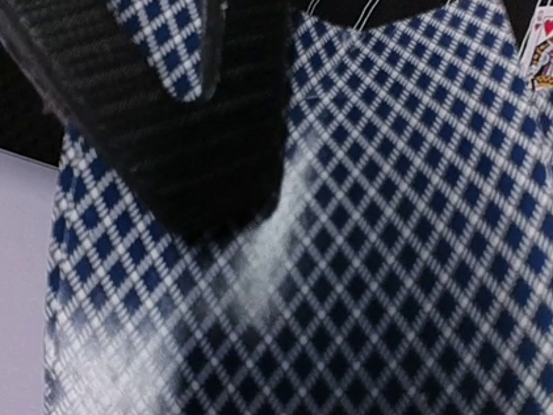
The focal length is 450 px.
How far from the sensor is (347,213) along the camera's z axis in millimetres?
58

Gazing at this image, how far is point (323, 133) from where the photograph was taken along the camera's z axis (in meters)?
0.061

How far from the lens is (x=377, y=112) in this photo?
60 mm

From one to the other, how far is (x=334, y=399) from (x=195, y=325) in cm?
2.0

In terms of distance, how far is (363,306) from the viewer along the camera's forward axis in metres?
0.054

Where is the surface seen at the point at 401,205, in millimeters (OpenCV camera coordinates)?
(16, 0, 56)

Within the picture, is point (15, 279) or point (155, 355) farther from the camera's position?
point (15, 279)

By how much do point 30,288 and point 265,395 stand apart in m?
0.598

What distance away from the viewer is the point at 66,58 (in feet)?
0.137

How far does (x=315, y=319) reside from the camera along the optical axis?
0.056 meters

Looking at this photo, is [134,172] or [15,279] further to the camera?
[15,279]

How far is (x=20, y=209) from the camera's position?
54.6 centimetres

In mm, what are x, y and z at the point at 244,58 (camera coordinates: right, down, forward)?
(-4, -17, 51)

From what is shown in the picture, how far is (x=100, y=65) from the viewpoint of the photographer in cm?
4.4

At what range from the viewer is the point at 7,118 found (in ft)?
1.510

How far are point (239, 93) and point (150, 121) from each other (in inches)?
0.44

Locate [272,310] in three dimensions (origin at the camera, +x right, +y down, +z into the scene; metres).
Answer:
(-0.001, 0.013, 0.057)

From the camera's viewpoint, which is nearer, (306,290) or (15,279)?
(306,290)

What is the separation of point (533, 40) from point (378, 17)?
5.66 inches
